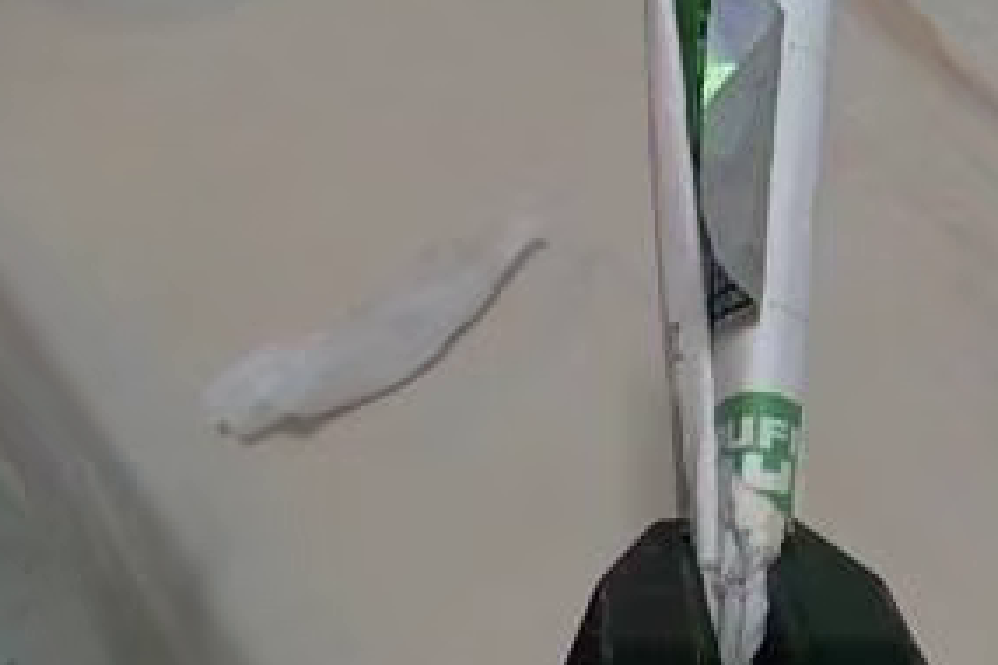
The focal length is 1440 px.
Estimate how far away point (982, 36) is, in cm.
55.0
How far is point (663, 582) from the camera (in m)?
0.093
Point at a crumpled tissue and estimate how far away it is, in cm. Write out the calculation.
Position in the image: (372, 337)
Opposite edges: (215, 424), (508, 282)
Apparent size = sqrt((508 - 215)^2 + (424 - 282)^2) = 326 px
Physical size: about 10.7 cm
Depth = focal length * physical size / apparent size = 1440 * 10.7 / 326 = 47.3 cm
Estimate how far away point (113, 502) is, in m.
0.468
